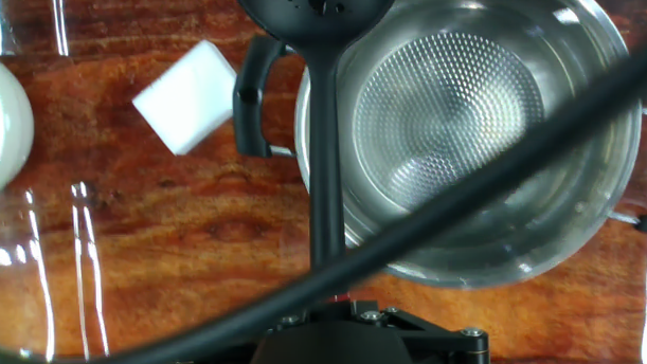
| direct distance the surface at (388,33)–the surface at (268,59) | 0.134 meters |
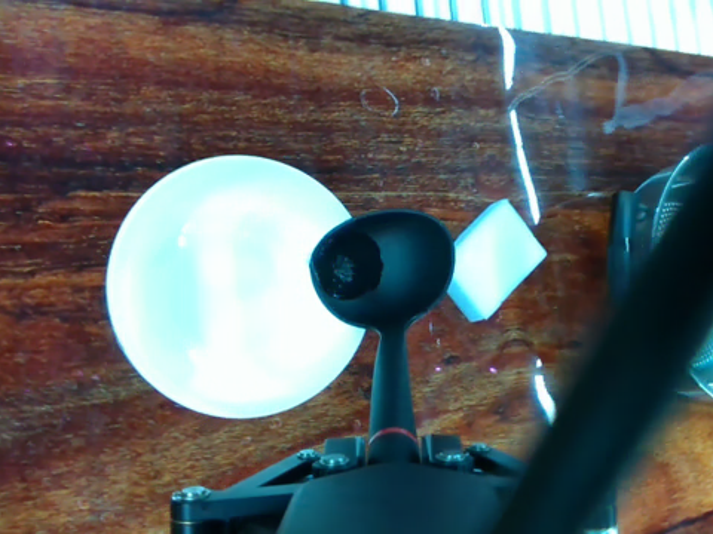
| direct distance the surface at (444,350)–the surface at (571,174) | 0.249 meters |
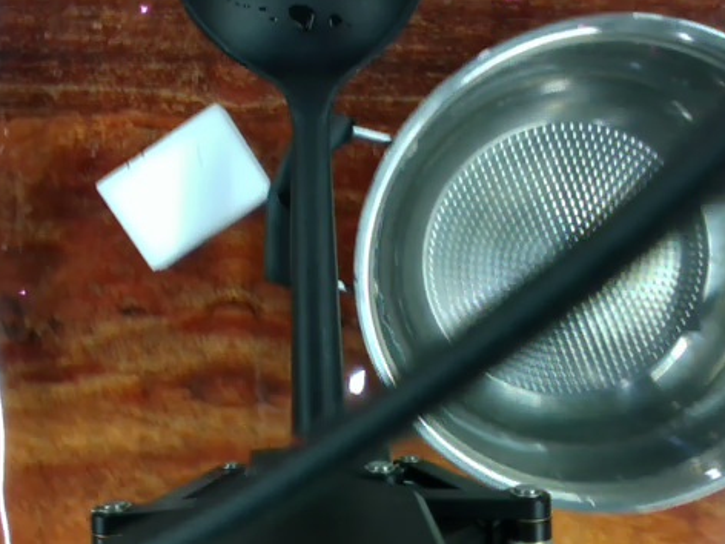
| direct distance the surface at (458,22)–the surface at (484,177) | 0.108 meters |
